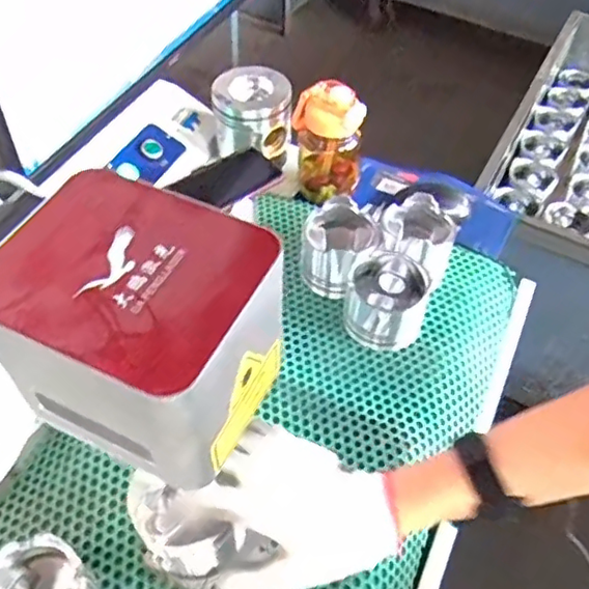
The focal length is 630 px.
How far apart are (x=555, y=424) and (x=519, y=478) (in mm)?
45

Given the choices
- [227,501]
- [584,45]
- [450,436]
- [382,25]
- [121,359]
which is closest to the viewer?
[121,359]

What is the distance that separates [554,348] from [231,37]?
1.70 meters

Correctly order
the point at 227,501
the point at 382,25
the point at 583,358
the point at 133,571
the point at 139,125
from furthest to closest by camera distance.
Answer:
the point at 382,25
the point at 583,358
the point at 139,125
the point at 133,571
the point at 227,501

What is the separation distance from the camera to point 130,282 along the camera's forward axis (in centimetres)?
27.8

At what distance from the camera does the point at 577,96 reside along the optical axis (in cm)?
149.7

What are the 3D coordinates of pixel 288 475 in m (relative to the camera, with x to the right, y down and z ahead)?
(-0.004, 0.136, 0.475)

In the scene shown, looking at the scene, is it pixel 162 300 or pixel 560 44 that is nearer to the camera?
pixel 162 300

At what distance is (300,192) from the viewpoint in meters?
0.94

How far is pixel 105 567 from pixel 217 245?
423 mm

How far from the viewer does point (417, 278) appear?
74.7 cm

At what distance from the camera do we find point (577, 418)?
16.92 inches

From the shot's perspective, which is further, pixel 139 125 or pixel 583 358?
pixel 583 358

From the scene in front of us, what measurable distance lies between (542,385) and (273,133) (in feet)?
2.52

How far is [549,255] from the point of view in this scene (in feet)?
3.43

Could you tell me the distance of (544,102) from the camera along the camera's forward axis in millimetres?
1479

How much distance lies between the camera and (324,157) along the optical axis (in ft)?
2.94

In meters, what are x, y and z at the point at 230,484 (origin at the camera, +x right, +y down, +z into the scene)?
(-0.046, 0.137, 0.452)

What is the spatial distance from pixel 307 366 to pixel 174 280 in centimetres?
46.5

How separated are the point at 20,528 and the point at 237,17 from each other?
2.12 metres

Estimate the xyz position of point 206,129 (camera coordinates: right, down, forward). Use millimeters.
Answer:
(-134, -254, 966)

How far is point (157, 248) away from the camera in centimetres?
29.1

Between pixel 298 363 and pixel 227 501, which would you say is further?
pixel 298 363
